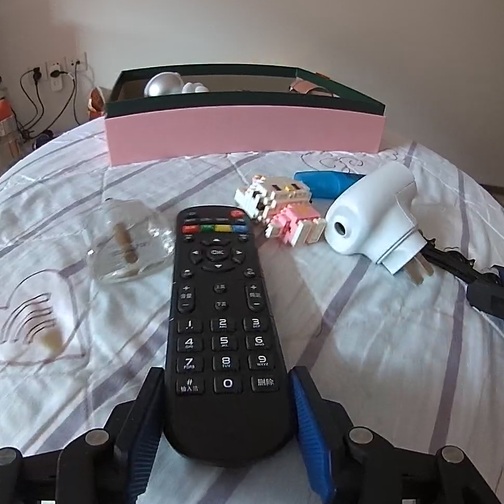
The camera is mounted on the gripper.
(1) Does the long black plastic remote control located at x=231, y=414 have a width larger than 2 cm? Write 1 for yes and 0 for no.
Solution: 1
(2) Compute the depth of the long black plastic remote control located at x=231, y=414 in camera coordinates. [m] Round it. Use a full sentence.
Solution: In camera coordinates, the long black plastic remote control located at x=231, y=414 has a depth of 0.10 m.
